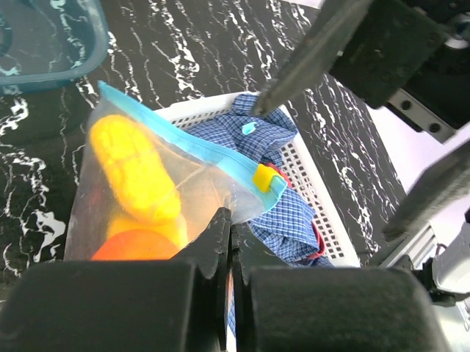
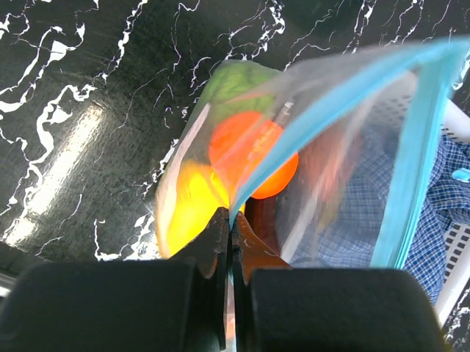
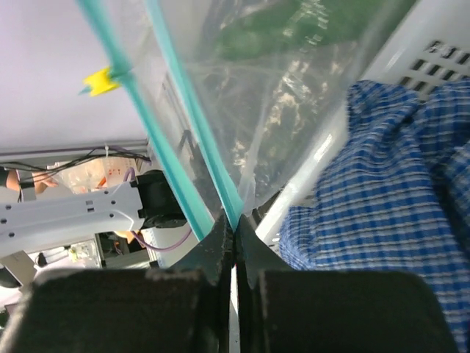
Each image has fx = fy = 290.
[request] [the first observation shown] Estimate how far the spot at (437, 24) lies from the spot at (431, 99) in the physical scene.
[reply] Best guess: 3.7 cm.
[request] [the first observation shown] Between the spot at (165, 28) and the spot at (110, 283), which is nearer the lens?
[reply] The spot at (110, 283).
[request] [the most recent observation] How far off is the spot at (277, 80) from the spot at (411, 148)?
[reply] Around 8.2 cm.
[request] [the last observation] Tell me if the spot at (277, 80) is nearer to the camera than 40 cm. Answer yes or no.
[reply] Yes
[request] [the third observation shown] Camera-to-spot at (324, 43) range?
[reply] 15.6 cm, roughly.
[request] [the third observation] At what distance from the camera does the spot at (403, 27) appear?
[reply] Approximately 14.4 cm.
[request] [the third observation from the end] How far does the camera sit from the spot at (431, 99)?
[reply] Looks like 15.4 cm.
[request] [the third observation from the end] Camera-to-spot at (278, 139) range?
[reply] The camera is 40.0 cm from the spot at (278, 139).
